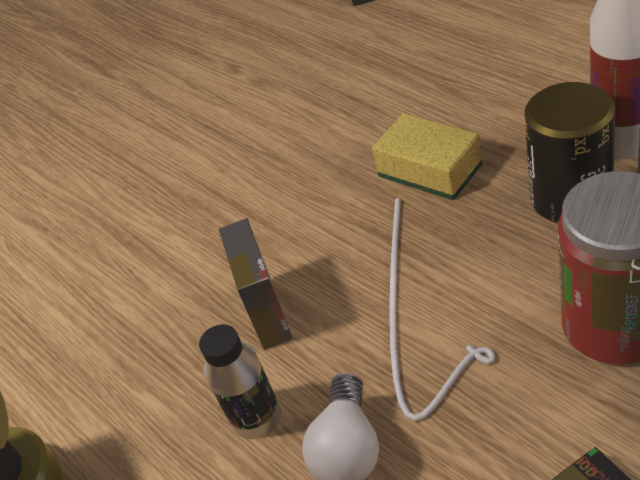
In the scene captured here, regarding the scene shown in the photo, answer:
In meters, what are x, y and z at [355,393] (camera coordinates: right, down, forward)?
(0.027, 0.118, 0.673)

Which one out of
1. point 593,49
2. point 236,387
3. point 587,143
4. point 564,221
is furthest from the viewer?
point 593,49

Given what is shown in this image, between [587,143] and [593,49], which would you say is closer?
[587,143]

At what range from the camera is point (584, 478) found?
0.608 metres

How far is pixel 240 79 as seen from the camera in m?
1.072

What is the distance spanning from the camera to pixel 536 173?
30.22 inches

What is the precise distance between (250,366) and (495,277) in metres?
0.242

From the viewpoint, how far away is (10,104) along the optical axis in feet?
3.773

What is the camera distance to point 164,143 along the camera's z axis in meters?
1.015

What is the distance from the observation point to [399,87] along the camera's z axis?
38.96 inches

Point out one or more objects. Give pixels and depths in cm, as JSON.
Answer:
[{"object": "box", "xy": [255, 284], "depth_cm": 71.3}]

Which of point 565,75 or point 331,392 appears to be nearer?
point 331,392

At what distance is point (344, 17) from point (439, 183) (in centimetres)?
37.0

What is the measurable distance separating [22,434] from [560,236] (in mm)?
458

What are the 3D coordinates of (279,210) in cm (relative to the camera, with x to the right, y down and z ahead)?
(-4.1, -3.0, 89.1)

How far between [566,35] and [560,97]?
0.903 ft

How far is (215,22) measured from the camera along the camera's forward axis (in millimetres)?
1180

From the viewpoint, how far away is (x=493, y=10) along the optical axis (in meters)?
1.054
